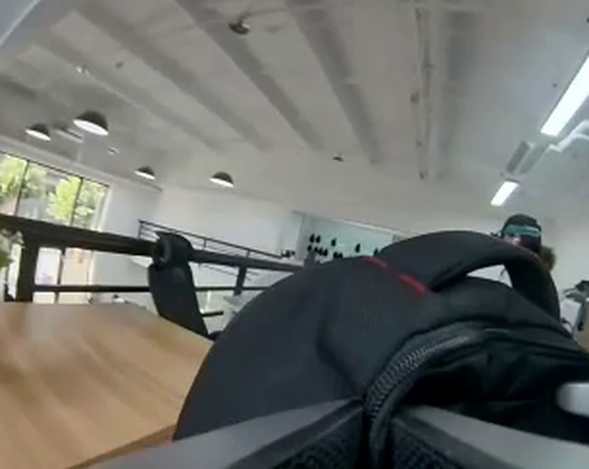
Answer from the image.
The camera's distance to the spot at (378, 35) comes out to 9 ft.
The spot at (582, 264) sits 11 ft from the camera.
A string stretched from the spot at (129, 89) to the spot at (256, 77) would measure 9 ft.
Of the spot at (509, 143) and the spot at (224, 70), the one farther from the camera is the spot at (224, 70).
From where the picture was taken, the spot at (129, 89) is about 17 ft away.
